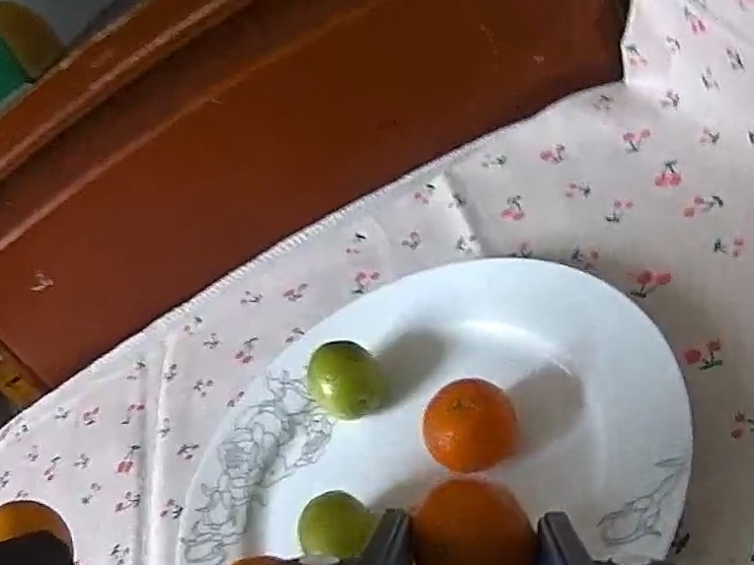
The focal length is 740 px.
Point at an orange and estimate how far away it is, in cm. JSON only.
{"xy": [472, 425], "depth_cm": 24.5}
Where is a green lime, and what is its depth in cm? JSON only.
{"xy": [345, 381], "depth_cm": 28.7}
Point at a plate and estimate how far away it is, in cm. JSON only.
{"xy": [592, 376], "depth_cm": 26.3}
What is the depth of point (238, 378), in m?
0.362
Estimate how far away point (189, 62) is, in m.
0.330
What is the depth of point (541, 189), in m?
0.357
